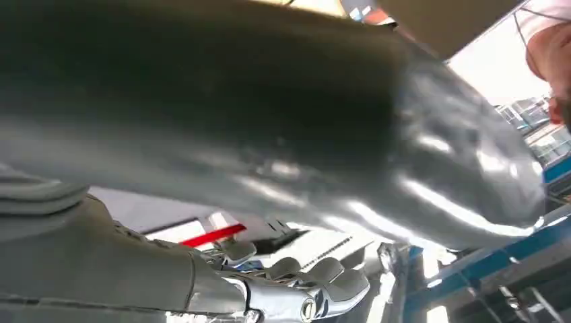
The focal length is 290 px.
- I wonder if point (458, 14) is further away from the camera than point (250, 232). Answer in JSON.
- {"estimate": false}
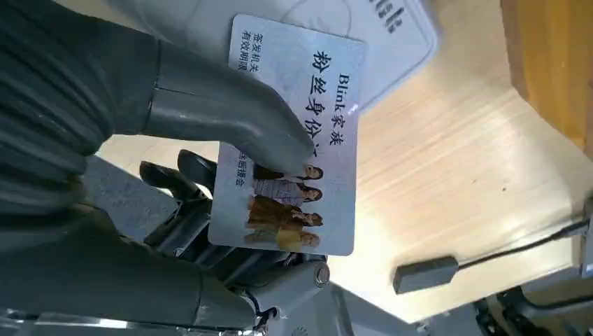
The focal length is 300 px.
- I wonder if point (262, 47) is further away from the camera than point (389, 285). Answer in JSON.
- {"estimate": false}
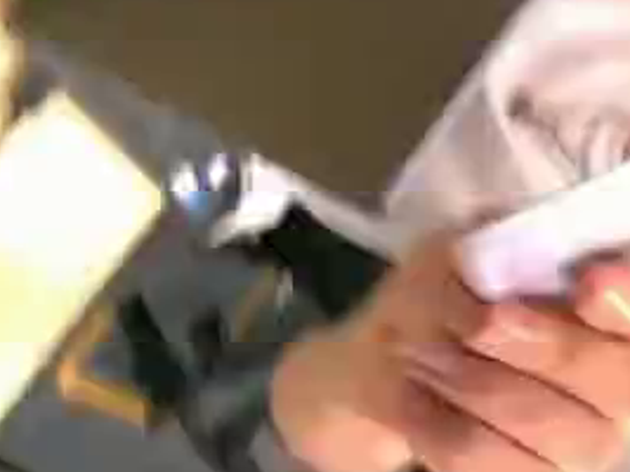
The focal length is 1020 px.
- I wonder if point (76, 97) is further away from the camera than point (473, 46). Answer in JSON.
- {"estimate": true}
